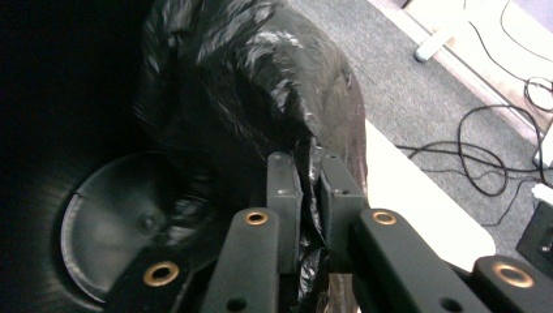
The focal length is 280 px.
<question>How far away does the bucket floor sit from the point where this was shot? Don't guess: give 'None' if it isn't shown.</question>
<answer>I'd say 1.1ft.</answer>
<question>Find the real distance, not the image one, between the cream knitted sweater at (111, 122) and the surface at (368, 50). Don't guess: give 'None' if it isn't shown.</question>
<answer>None</answer>
